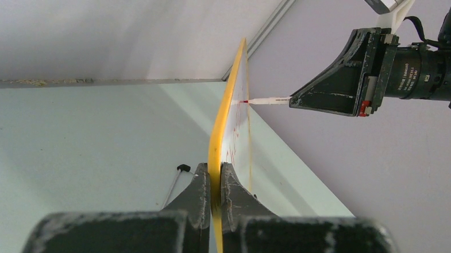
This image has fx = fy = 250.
Operator: How far do I need to slide sideways to line up with the marker? No need to be exact.
Robot: right 3in
Operator: How far away does the marker sit from the point where this was shot? No need to be exact.
Robot: 14in
